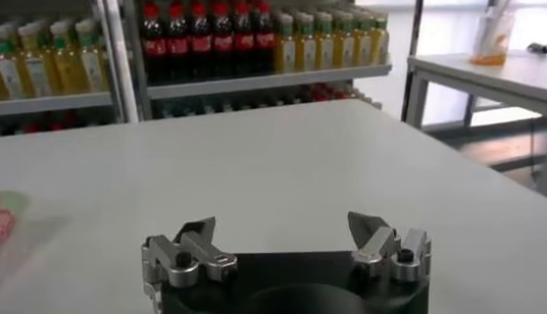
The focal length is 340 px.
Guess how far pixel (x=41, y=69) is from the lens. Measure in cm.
97.4

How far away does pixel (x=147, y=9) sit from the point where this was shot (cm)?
100.0

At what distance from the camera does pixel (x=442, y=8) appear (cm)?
203.2

